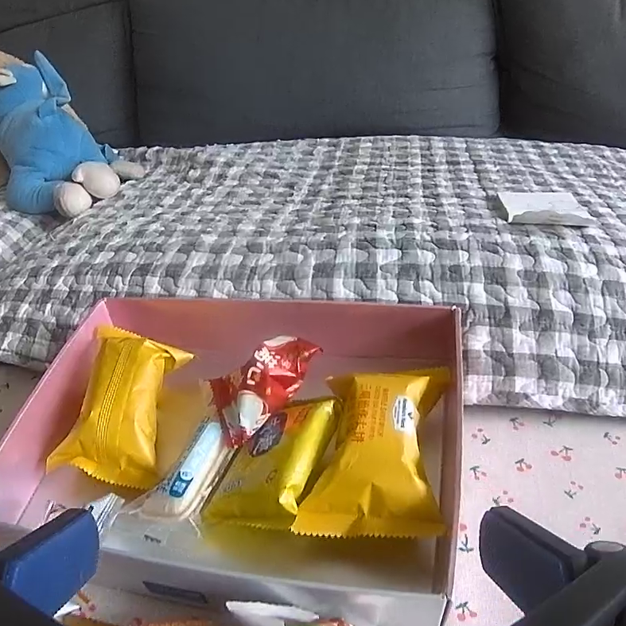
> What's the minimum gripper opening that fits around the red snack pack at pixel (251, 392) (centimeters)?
It measures about 3.1 cm.
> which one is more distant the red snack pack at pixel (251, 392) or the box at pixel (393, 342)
My answer is the box.
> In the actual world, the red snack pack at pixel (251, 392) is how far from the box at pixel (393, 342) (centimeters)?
About 11.4 cm, straight-line.
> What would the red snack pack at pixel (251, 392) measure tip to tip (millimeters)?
Roughly 65 mm.
